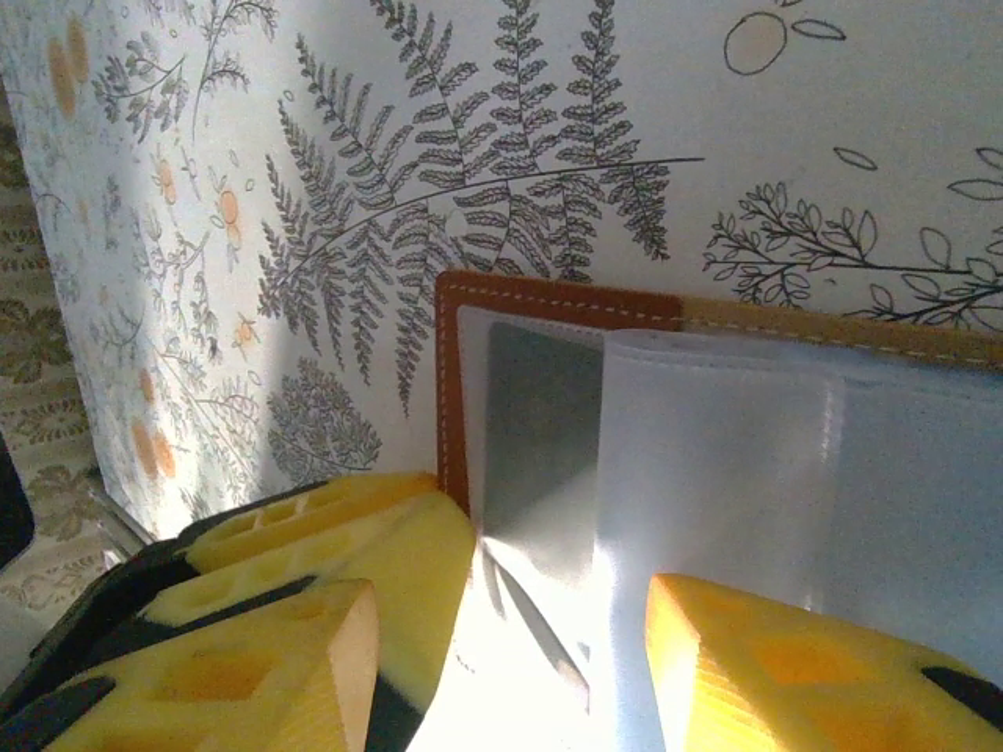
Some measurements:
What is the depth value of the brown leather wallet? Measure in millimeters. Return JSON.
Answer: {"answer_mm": 109}
